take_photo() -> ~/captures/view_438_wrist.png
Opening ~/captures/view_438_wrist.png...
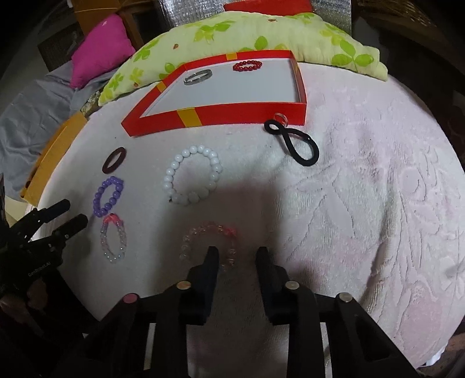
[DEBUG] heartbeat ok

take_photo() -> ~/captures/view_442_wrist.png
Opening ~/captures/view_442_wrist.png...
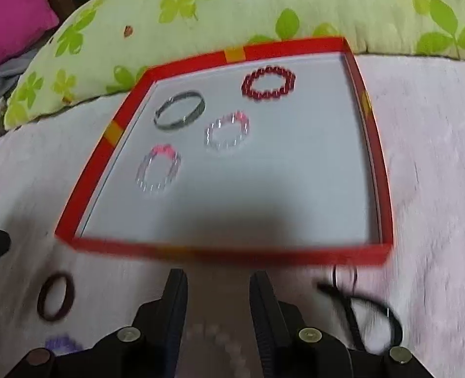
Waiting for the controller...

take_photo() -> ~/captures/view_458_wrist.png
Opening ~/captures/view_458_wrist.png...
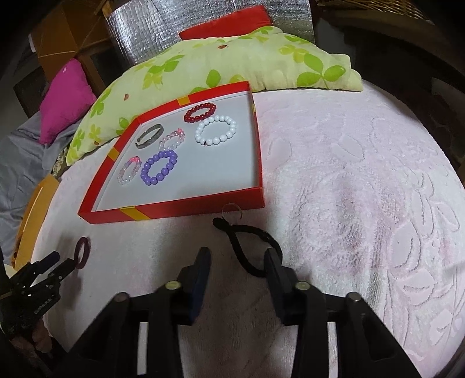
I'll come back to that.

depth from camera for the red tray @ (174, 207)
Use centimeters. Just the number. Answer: 16
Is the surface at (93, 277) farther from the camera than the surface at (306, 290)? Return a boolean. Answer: True
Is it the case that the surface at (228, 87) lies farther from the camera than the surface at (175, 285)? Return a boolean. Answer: True
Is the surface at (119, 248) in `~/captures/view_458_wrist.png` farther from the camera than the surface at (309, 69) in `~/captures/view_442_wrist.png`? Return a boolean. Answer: False
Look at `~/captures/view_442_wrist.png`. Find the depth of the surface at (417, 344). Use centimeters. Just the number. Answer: 14
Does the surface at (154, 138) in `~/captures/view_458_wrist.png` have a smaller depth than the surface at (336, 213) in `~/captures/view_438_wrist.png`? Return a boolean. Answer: False
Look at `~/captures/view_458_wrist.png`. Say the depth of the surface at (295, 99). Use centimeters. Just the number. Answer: 27
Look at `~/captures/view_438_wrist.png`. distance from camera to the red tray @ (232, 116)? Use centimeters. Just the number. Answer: 19
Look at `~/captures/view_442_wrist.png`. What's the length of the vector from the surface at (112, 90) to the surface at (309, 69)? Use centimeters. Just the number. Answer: 29
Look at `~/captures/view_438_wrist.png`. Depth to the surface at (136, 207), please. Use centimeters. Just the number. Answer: 17
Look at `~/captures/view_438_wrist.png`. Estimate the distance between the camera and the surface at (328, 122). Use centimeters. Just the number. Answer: 18
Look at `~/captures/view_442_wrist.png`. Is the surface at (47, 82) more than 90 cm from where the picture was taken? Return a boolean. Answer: False
